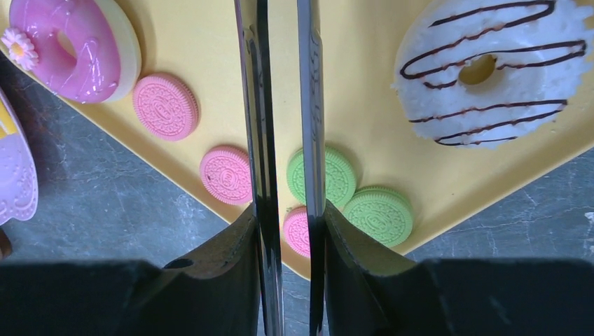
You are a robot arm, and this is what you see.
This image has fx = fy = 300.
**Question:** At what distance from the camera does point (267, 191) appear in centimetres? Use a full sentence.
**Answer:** From where the picture was taken, point (267, 191) is about 11.0 centimeters away.

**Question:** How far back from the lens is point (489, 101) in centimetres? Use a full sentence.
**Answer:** The distance between the lens and point (489, 101) is 12.3 centimeters.

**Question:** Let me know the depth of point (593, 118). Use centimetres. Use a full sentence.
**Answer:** The distance from the camera to point (593, 118) comes out to 13.6 centimeters.

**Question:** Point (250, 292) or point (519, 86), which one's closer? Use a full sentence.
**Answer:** Looking at point (519, 86) and point (250, 292), what sits nearer the lens is point (250, 292).

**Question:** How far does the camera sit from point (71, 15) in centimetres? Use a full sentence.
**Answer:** The z-distance from the camera to point (71, 15) is 15.0 centimeters.

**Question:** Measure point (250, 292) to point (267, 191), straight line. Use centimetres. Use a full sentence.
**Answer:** As the crow flies, point (250, 292) to point (267, 191) is 3.6 centimeters.

